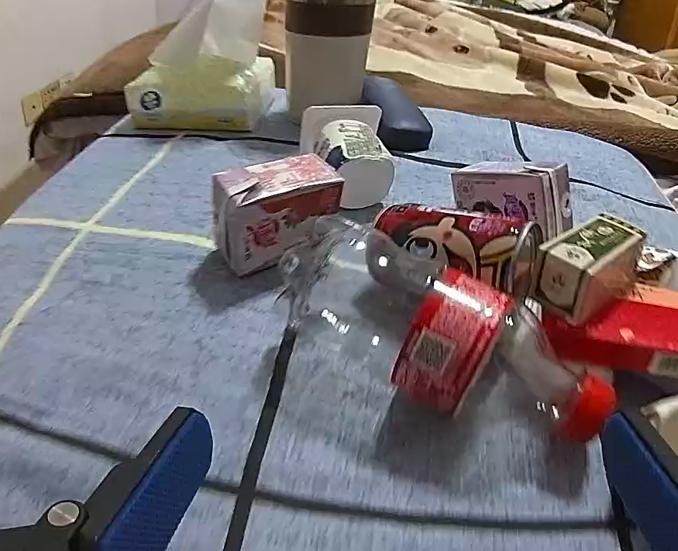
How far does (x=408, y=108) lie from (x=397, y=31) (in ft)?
2.400

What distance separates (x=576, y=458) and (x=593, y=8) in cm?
268.9

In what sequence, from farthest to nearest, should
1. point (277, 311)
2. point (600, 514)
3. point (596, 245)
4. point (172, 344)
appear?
point (277, 311)
point (172, 344)
point (596, 245)
point (600, 514)

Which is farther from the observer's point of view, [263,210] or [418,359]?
[263,210]

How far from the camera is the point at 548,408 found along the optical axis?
209 millimetres

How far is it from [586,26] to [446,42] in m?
1.556

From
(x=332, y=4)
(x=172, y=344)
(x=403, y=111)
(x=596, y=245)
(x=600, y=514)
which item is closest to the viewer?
(x=600, y=514)

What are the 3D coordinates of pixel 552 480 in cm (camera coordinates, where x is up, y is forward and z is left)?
(-9.2, 18.1, -9.2)

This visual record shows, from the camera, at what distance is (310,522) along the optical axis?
16.9 cm

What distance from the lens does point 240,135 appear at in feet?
1.412

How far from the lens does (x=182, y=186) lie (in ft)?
1.169

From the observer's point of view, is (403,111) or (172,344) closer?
(172,344)

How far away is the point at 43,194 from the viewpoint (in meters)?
0.344

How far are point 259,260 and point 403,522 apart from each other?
167mm

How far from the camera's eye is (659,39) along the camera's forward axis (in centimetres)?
162.3

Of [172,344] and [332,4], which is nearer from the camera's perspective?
[172,344]

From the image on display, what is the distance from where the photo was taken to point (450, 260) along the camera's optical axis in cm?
22.5

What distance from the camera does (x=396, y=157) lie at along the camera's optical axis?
1.340 ft

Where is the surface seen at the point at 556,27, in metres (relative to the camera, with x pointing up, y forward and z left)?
(0.880, 1.380, -0.734)

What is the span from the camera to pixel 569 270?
196 mm

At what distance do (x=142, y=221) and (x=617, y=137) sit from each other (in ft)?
1.939

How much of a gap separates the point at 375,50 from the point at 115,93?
0.501 metres

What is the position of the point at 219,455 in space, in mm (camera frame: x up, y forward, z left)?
(-76, 191, 53)
